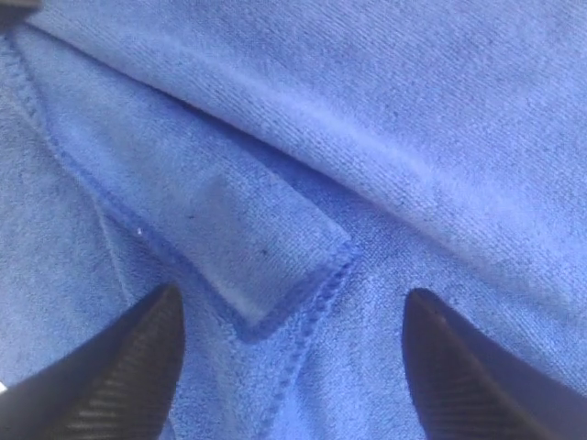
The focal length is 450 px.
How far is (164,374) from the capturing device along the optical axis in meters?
0.10

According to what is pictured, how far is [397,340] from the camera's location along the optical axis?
15.6 cm

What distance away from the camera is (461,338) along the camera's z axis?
0.09 metres

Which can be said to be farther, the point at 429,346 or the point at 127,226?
the point at 127,226

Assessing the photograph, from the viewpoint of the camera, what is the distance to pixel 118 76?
152mm

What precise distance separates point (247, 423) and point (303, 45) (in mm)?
130

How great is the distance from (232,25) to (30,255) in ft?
0.41

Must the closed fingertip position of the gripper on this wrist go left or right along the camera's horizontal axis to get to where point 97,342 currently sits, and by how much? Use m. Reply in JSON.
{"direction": "left", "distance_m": 0.038}

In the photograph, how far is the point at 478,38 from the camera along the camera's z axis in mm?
134

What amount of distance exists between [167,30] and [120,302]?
4.16 inches

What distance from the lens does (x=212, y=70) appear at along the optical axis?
141 millimetres

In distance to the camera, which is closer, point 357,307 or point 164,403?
point 164,403

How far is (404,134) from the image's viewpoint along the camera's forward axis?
14.4 centimetres

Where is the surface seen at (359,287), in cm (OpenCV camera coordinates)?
(2.3, 3.0, 15.6)

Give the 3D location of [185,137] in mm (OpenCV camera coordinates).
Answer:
(-35, -21, 150)

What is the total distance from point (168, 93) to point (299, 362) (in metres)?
0.10

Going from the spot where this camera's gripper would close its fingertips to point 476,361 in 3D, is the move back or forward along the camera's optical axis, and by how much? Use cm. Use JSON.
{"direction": "back", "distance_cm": 3.8}

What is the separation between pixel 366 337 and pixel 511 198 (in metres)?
0.07

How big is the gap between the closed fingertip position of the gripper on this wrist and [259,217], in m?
0.04

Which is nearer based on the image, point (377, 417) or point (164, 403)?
point (164, 403)

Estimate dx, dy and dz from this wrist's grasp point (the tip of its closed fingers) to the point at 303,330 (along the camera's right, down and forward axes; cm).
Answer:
(0.2, 1.2, 3.8)

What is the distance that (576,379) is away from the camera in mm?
141

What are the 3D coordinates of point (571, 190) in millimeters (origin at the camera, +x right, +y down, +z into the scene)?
(82, -3, 134)

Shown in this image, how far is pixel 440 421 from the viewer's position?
0.311 ft

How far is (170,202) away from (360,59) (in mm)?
79
